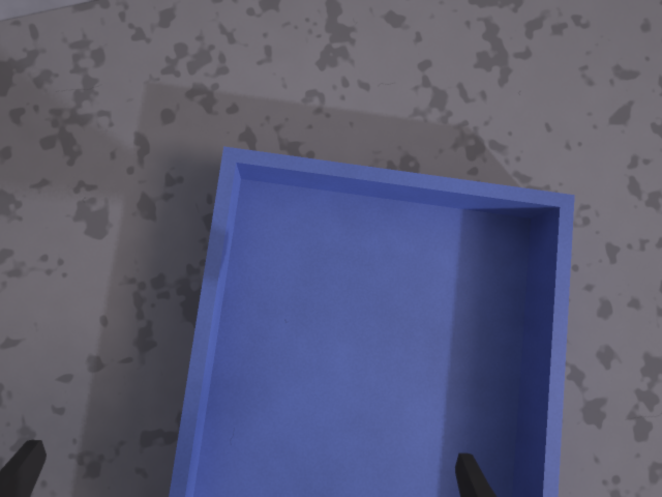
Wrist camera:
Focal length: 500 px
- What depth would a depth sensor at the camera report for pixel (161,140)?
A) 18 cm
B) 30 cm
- A
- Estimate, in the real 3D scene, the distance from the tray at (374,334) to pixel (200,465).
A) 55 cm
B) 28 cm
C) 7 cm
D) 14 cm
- C
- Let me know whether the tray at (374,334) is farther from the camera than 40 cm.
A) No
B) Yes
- A
